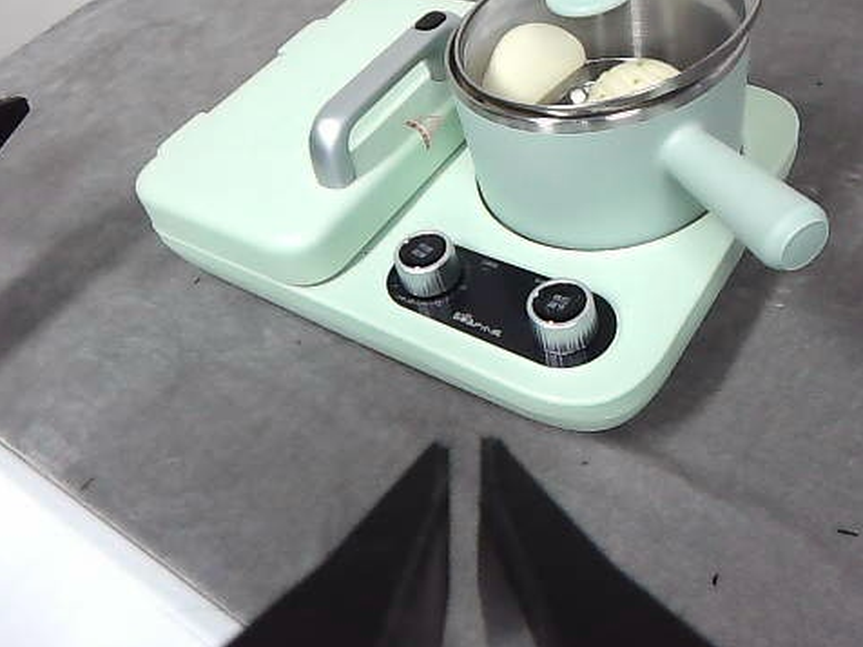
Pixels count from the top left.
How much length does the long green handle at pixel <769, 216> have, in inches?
Around 3.4 in, longest side.

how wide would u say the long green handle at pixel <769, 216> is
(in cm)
roughly 2.7 cm

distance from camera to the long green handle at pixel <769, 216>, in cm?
It's about 34.0 cm away.

